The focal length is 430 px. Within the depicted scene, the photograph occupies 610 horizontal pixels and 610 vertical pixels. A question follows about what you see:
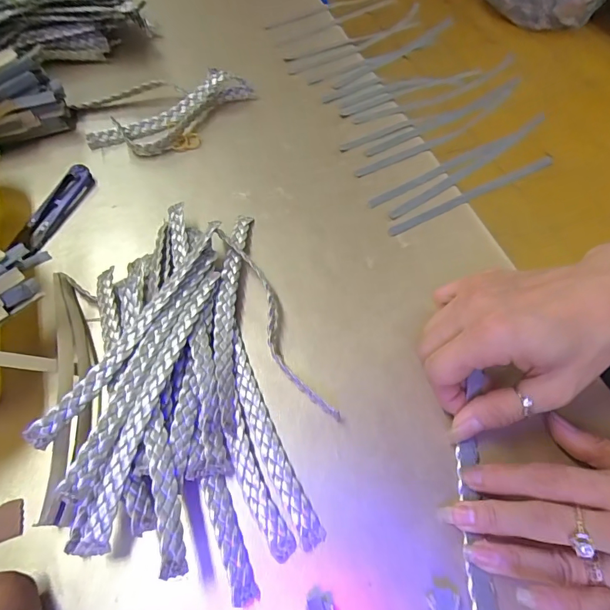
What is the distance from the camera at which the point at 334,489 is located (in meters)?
0.240

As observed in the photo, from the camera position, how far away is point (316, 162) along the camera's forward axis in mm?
374

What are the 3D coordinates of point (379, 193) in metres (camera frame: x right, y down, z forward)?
(0.062, -0.093, 0.354)

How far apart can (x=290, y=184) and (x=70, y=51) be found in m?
0.291

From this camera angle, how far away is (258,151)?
384mm

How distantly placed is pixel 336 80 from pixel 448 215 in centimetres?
19.6

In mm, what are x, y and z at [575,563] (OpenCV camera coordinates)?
(124, 119, 196)

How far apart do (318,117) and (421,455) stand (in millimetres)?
314

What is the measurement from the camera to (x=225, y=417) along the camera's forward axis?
0.797ft

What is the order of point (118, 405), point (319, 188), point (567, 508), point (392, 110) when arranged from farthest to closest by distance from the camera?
1. point (392, 110)
2. point (319, 188)
3. point (118, 405)
4. point (567, 508)

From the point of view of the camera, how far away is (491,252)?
315 mm

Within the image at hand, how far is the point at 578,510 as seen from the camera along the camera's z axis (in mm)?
198

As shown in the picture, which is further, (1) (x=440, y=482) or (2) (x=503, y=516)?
(1) (x=440, y=482)

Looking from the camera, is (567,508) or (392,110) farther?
(392,110)

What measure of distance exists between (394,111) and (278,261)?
20.2 cm

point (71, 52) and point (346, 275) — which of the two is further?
point (71, 52)

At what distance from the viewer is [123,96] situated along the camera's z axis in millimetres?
408

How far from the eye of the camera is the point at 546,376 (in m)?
0.223

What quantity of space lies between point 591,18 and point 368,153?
2004mm

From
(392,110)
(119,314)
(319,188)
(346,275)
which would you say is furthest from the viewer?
(392,110)

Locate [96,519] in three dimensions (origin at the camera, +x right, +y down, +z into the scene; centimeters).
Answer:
(-10.3, 10.6, 21.1)

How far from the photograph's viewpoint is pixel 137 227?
0.338 meters

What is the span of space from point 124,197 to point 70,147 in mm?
88
